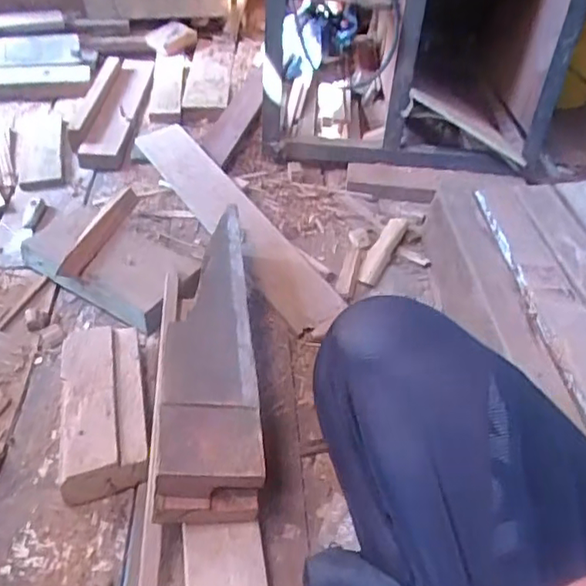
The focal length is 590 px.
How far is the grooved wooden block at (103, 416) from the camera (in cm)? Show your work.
Edges: (102, 327), (102, 498)
Actual span ≈ 23.2 cm
Apparent span = 498 − 327 = 171 px
Depth = focal length × actual span / apparent span = 590 × 23.2 / 171 = 80.0 cm
